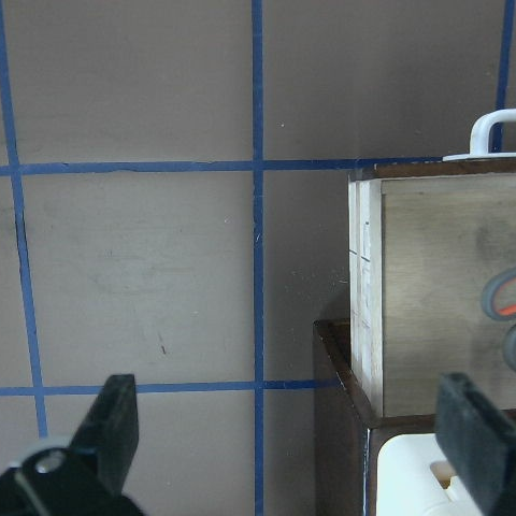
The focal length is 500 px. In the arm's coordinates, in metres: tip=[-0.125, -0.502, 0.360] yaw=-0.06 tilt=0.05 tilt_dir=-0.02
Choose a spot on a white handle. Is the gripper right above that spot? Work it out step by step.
White handle: at (479, 142)
Where the gripper would land: (251, 223)
Gap right in the image: about 0.155 m
Gap up in the image: about 0.075 m
Image right, in the arm's axes = (cos(yaw), sin(yaw)) = (cos(-0.06), sin(-0.06)) = (0.998, -0.060)
Image up, in the arm's axes = (-sin(yaw), cos(yaw)) = (0.060, 0.998)
Move = gap right * image right + gap up * image up = 0.155 * (0.998, -0.060) + 0.075 * (0.060, 0.998) = (0.159, 0.066) m
New position = tip + move = (-0.125, -0.502) + (0.159, 0.066) = (0.034, -0.436) m
Length of the move = sqrt(0.159^2 + 0.066^2) = 0.172 m
Lined up (within 0.02 m)? 0.172 >= 0.02, so no
